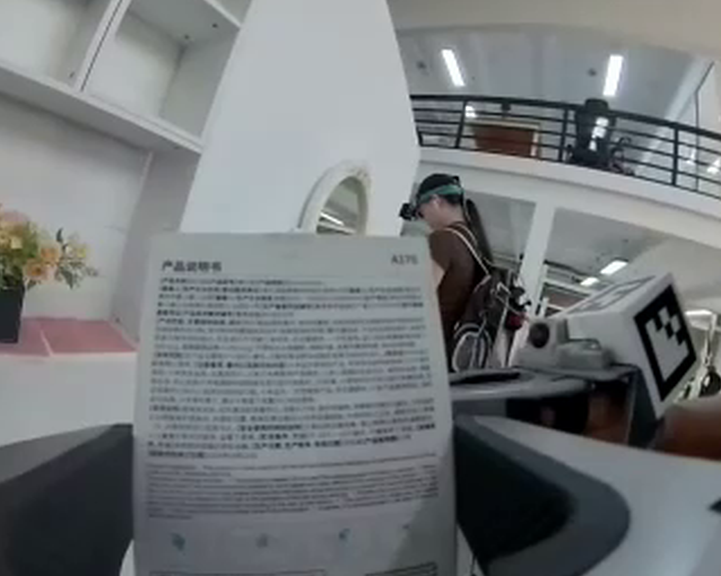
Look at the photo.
Seen from the camera, the point at <403, 197> lies at a depth of 2.37 metres.
Of the point at <166, 457> and the point at <317, 220>, the camera is farther from the point at <317, 220>.
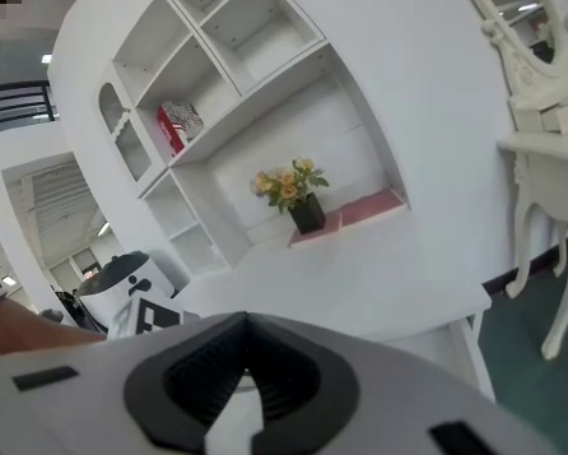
Seen from the camera, the point at <166, 139> lies at a depth of 0.69 metres.
Of the point at <135, 213> and the point at <192, 332>, the camera is farther from the point at <135, 213>.
